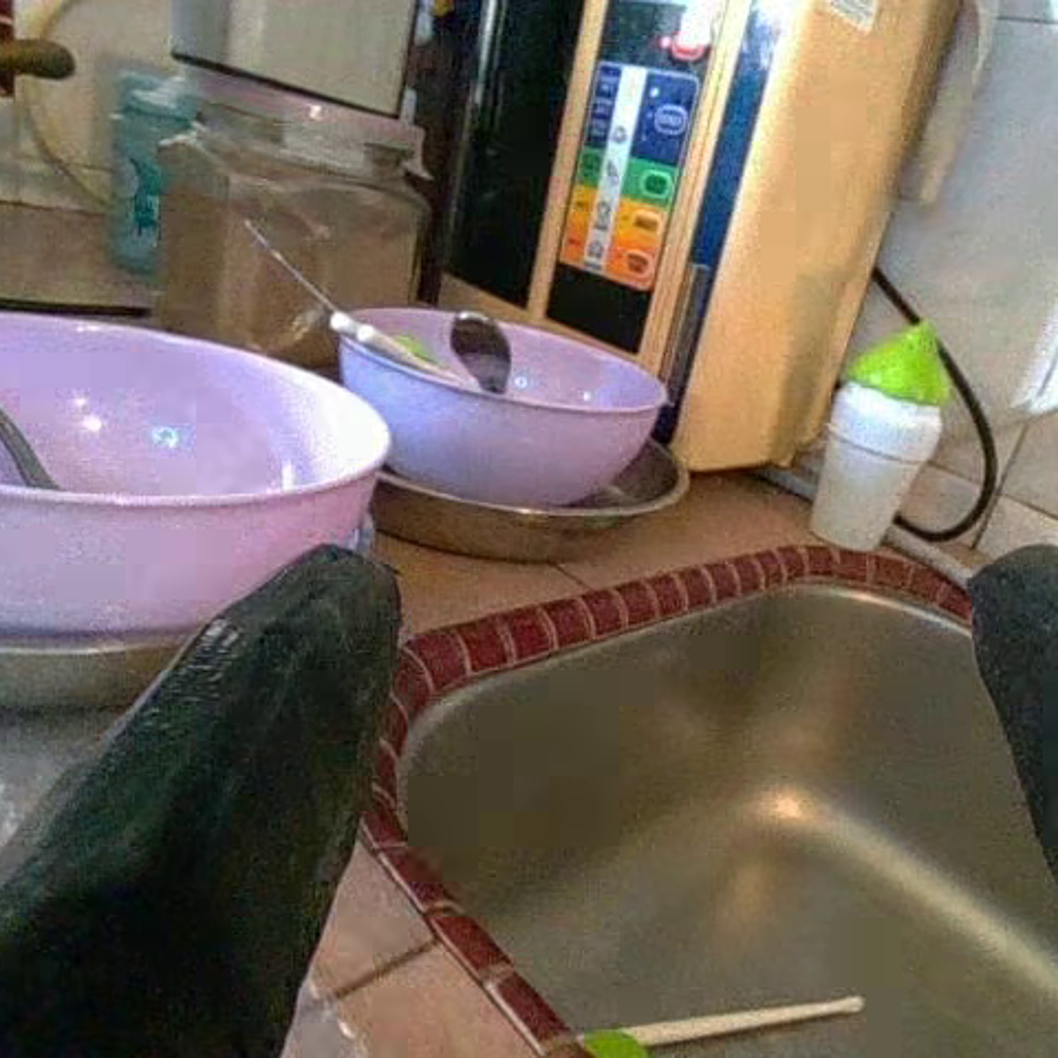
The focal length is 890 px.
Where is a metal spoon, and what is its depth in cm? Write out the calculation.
Position in the image: (479, 342)
Edge pixels: (456, 314), (507, 378)
Size in pixels = sqrt((507 - 456)**2 + (378 - 314)**2) = 82 px
True size ~ 3.1 cm
Distance = focal length * true size / size in pixels = 890 * 3.1 / 82 = 33.6 cm
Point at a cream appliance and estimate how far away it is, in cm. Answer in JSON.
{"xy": [679, 166], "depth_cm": 40.9}
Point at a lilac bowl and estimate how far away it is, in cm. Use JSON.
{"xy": [206, 461], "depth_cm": 27.0}
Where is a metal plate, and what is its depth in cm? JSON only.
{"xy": [415, 512], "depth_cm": 31.9}
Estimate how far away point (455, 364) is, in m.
0.424
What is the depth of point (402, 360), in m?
0.327
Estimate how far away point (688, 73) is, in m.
0.401
